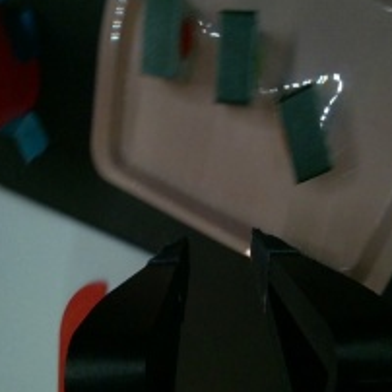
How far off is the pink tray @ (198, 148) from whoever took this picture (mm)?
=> Maybe 232 mm.
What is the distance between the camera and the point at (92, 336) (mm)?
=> Depth: 73 mm.
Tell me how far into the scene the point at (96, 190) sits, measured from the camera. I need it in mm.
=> Estimated at 260 mm.
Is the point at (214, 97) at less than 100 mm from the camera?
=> no
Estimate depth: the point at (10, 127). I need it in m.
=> It's roughly 0.268 m from the lens.
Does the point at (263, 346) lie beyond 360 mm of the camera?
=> no
